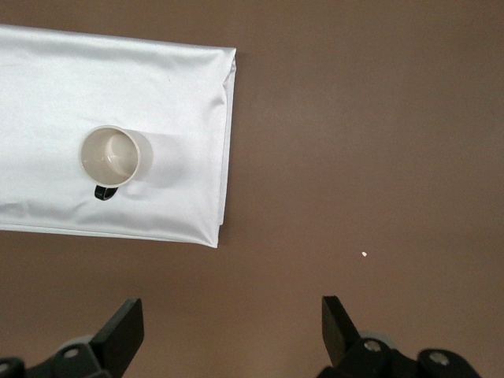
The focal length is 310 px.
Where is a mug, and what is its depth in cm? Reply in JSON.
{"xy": [114, 153], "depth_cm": 54.2}
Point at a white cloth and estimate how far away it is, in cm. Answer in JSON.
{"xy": [68, 83], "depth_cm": 52.0}
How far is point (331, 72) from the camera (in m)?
0.535
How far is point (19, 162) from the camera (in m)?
0.537
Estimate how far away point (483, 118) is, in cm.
55.6
